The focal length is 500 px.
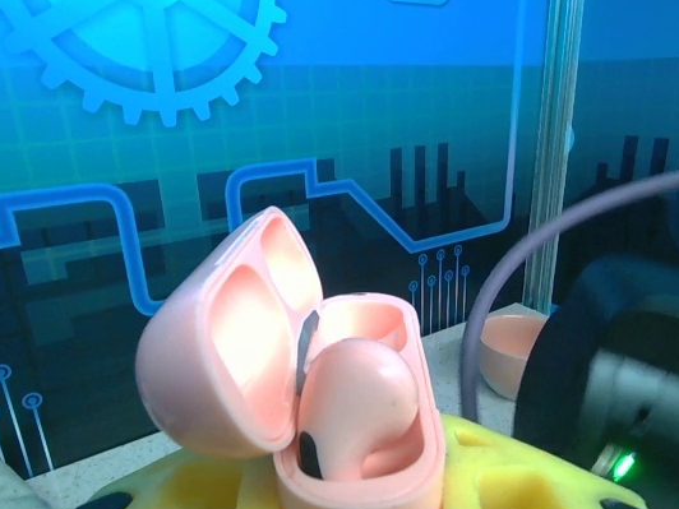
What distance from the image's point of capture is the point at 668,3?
0.646m

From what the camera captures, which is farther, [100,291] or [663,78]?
[663,78]

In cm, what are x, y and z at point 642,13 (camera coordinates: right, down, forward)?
(42.3, -33.7, 67.6)

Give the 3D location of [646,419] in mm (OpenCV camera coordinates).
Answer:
(75, 40, 116)

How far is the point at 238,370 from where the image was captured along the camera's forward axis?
0.191 feet

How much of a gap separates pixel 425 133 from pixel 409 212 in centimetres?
11.4

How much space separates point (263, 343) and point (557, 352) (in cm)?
11.2

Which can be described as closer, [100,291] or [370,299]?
[370,299]

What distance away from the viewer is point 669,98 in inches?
26.17

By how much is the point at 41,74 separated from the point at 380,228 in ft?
1.400

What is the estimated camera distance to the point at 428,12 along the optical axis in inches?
25.71

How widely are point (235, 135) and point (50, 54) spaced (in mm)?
185

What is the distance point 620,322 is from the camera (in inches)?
4.56

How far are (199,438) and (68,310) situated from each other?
52.9cm

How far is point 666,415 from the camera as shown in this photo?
0.116 meters

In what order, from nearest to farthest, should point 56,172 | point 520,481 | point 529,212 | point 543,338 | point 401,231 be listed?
point 520,481, point 543,338, point 56,172, point 401,231, point 529,212

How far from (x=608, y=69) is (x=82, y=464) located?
2.850ft

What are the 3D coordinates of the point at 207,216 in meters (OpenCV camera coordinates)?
(-0.148, -0.043, 0.564)

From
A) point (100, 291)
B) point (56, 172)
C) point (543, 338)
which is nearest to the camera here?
point (543, 338)

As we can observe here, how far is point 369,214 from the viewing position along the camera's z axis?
681mm

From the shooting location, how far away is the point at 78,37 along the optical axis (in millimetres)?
461

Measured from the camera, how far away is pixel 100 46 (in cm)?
47.1

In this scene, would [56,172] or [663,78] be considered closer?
[56,172]
